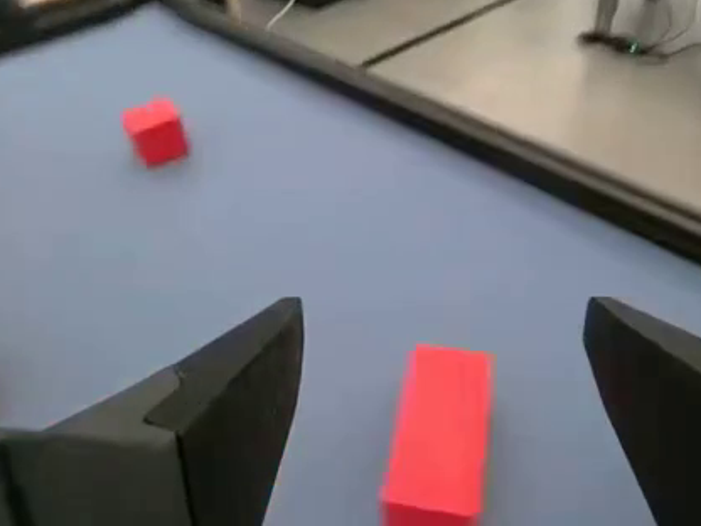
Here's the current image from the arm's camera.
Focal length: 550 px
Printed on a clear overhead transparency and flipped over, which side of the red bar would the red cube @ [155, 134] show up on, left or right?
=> Right
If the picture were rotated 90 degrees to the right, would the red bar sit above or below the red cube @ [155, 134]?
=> Below
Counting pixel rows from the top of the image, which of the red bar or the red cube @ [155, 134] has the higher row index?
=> The red bar
